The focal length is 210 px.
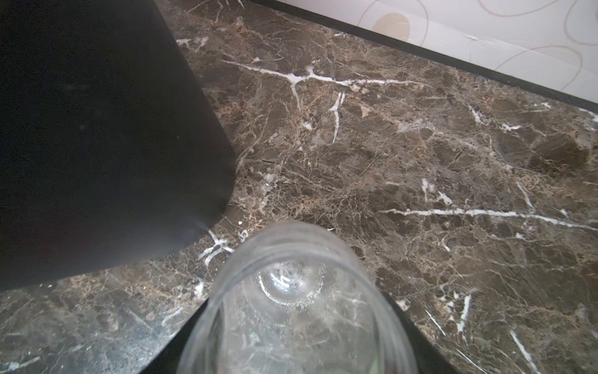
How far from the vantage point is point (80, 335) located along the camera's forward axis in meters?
0.212

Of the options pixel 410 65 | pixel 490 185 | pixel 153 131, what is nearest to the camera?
pixel 153 131

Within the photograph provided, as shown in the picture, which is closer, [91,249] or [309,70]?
[91,249]

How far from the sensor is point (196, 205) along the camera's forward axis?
0.177m

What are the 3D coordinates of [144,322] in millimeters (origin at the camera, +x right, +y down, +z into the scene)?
(-160, 133, 217)

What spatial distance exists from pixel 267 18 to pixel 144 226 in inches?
12.13

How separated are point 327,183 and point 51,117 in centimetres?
22.4

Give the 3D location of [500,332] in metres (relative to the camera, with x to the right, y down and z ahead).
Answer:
(0.225, 0.152, 0.232)

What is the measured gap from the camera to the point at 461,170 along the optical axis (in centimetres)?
27.0

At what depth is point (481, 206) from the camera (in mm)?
261

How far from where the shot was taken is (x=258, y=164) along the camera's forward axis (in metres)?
0.258

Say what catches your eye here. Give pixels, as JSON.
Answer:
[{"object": "empty clear jar", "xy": [291, 308]}]

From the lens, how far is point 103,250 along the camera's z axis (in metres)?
0.121

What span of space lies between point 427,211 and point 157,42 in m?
0.291

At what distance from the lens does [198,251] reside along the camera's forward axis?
0.234m

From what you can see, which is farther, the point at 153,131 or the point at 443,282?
the point at 443,282

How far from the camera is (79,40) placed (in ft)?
0.220

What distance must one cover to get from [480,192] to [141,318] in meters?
0.415
